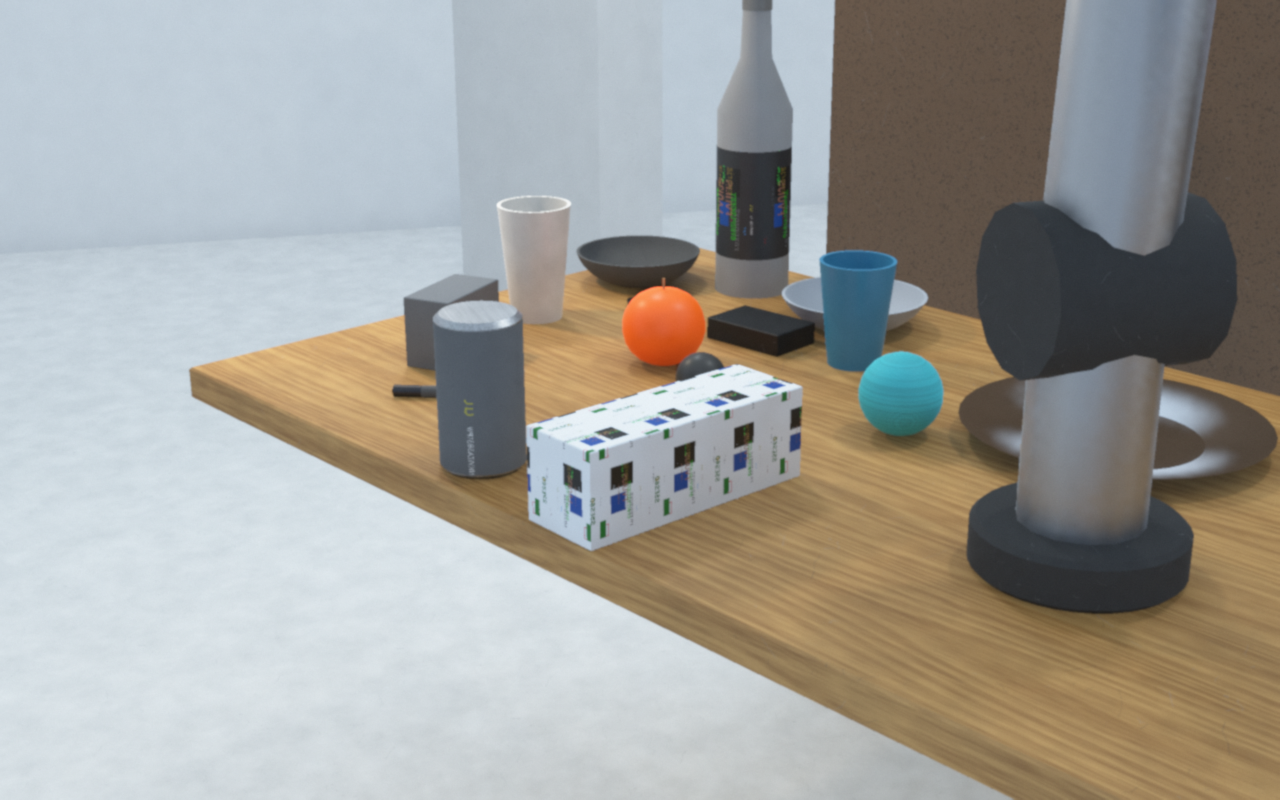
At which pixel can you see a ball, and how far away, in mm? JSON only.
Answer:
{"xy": [900, 393], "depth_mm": 1276}

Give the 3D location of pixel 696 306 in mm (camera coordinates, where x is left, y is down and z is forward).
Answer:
(-50, -83, 1461)

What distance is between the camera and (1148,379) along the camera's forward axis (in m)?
1.009

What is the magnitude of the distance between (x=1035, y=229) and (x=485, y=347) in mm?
413

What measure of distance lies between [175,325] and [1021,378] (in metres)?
3.082

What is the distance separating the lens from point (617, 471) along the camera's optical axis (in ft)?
3.643

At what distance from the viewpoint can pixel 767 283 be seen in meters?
1.678

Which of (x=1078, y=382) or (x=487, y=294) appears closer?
(x=1078, y=382)

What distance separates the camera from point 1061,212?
0.982 m

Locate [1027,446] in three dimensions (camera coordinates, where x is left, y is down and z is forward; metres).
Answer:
(-0.246, 0.030, 1.051)

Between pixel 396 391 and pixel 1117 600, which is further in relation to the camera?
pixel 396 391

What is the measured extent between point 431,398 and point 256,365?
19.1 cm

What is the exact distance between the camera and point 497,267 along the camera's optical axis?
3531mm

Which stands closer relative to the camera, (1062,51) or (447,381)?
(1062,51)

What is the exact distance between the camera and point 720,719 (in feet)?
7.075

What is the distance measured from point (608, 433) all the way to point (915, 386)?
0.282 meters

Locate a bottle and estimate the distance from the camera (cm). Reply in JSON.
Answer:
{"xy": [753, 168], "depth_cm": 163.6}

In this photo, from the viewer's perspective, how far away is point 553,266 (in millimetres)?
1583

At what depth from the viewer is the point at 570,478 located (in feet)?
3.650
